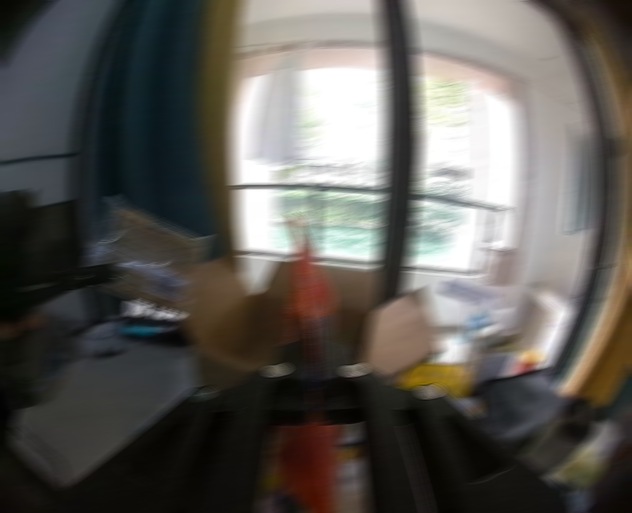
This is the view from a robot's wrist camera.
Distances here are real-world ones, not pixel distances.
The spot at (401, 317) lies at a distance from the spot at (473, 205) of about 1.9 metres.
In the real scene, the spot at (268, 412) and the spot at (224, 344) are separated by 0.4 metres, point to point.
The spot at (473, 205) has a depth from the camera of 1.7 metres.
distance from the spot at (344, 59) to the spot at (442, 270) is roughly 1.9 metres
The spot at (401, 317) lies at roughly 0.4 metres from the camera.
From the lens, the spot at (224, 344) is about 0.4 metres away.
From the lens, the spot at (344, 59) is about 1.3 metres away.
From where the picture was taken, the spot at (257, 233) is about 2.1 metres away.
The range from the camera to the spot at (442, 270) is 1.9 metres.
